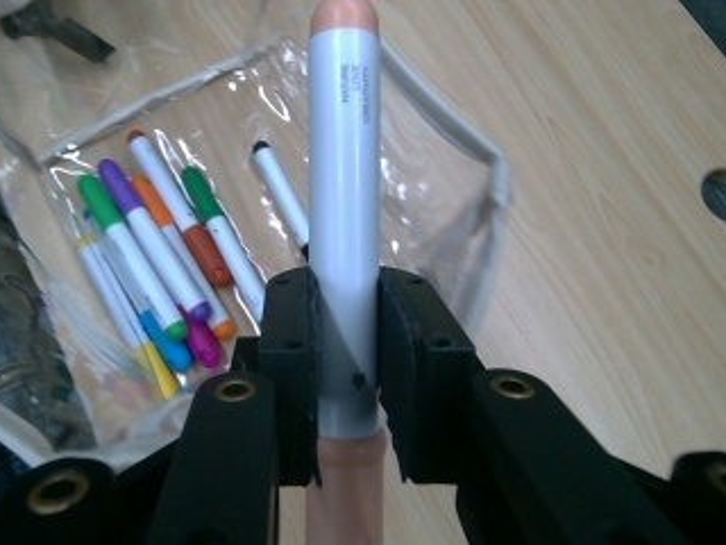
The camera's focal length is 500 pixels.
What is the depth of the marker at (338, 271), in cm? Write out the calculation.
Physical span ≈ 1.4 cm
Endpoints: (315, 271), (378, 271)
Span in the image = 378 - 315 = 63 px
Depth = focal length · physical span / span in the image = 500 · 1.4 / 63 = 11.1 cm
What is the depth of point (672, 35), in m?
0.438
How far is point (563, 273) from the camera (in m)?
0.370
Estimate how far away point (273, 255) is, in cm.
35.9
